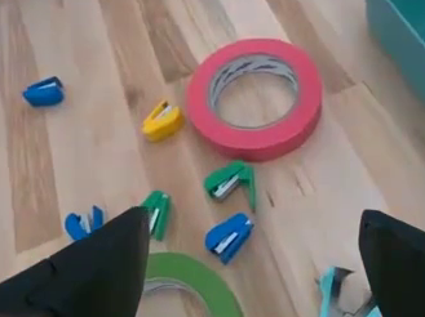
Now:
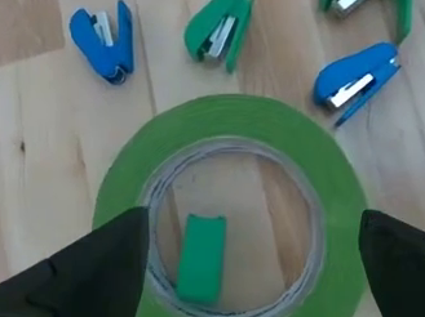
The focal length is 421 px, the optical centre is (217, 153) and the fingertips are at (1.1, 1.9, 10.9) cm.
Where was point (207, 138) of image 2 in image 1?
[148, 279]
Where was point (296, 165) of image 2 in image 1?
[195, 290]
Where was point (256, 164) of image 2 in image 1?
[179, 295]
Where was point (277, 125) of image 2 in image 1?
[186, 270]
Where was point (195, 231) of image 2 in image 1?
out of view
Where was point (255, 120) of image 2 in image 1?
[174, 267]
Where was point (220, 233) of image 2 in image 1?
out of view
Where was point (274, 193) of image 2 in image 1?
[191, 312]
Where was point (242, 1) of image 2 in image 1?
[162, 199]
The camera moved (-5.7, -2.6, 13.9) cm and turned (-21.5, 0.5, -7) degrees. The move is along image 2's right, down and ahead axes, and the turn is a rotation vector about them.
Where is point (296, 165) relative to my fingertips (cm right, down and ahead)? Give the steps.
Same point in image 1: (195, 290)
Lens distortion: small
Without the rotation = (195, 290) rotated by (21.5, -0.5, 7) degrees = (186, 124)
Disparity in x = 186 − 296 = -110 px
Pixels from centre = 186 − 217 = -31 px
Depth = (focal length × move right − pixels from centre × move ahead) ÷ disparity = (421 × (-5.7) − (-31) × 13.9) ÷ (-110) = (-2399.7 − (-430.9)) ÷ (-110) = -1968.8 ÷ (-110) = 17.9 cm
Right of the camera = (x − centre x) × depth ÷ focal length = (296 − 217) × 17.9 ÷ 421 = 3.4 cm
Down from the camera = (y − centre y) × depth ÷ focal length = (165 − 153) × 17.9 ÷ 421 = 0.5 cm
Offset = (right, down, depth) − fingertips = (3.4, 0.5, 17.9) − (1.1, 1.9, 10.9) = (2.3, -1.4, 7.0) cm
Would closing now pinch that exact spot? no
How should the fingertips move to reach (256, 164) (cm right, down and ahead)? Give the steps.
Same point in image 1: (179, 295)
Lens distortion: small
Without the rotation = (179, 295) rotated by (21.5, -0.5, 7) degrees = (170, 127)
Disparity in x = 170 − 256 = -86 px
Pixels from centre = 170 − 217 = -47 px
Depth = (focal length × move right − pixels from centre × move ahead) ÷ disparity = (421 × (-5.7) − (-47) × 13.9) ÷ (-86) = (-2399.7 − (-653.3)) ÷ (-86) = -1746.4 ÷ (-86) = 20.3 cm
Right of the camera = (x − centre x) × depth ÷ focal length = (256 − 217) × 20.3 ÷ 421 = 1.9 cm
Down from the camera = (y − centre y) × depth ÷ focal length = (164 − 153) × 20.3 ÷ 421 = 0.5 cm
Offset = (right, down, depth) − fingertips = (1.9, 0.5, 20.3) − (1.1, 1.9, 10.9) = (0.8, -1.4, 9.4) cm
Would closing now pinch that exact spot? no
